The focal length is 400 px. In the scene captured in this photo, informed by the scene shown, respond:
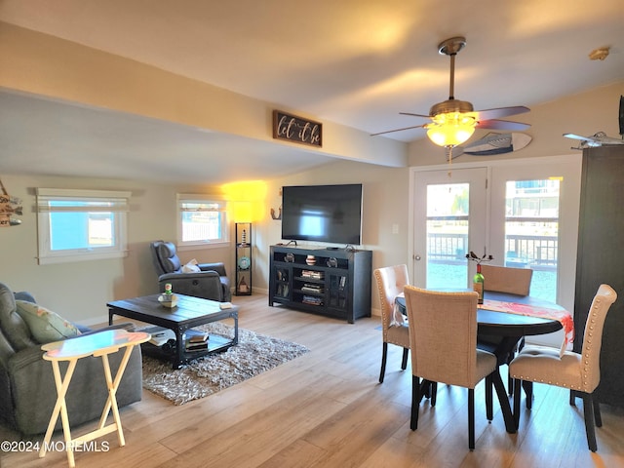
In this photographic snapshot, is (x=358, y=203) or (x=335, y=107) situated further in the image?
(x=358, y=203)

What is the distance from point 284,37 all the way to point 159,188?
4056 millimetres

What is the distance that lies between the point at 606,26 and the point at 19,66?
11.6ft

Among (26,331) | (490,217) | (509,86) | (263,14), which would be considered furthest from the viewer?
(490,217)

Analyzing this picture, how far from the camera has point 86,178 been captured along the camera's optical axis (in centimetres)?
502

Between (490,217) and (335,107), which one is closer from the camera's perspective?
(335,107)

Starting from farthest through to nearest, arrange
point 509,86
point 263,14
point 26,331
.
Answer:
point 509,86 → point 26,331 → point 263,14

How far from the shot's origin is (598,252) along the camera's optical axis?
9.70 ft

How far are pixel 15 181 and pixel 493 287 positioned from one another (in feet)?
16.7

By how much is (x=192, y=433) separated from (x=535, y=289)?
374cm

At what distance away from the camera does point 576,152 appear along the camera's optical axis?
4113 mm

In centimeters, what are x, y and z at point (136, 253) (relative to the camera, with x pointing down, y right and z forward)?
(28, -246, 561)

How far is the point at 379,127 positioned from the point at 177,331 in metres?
2.96

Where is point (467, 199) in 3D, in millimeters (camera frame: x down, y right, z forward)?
(-414, 1860, 4809)

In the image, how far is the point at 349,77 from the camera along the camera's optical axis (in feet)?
10.2

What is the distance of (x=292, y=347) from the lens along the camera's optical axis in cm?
418

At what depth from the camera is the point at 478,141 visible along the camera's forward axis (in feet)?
15.5

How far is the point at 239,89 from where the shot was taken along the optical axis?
10.1 feet

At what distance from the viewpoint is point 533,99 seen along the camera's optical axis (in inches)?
163

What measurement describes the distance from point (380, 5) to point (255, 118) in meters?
1.44

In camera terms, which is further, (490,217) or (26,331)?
(490,217)

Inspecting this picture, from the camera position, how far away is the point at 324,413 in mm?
2883

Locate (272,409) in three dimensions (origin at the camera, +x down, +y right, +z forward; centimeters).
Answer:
(129, -29, 294)
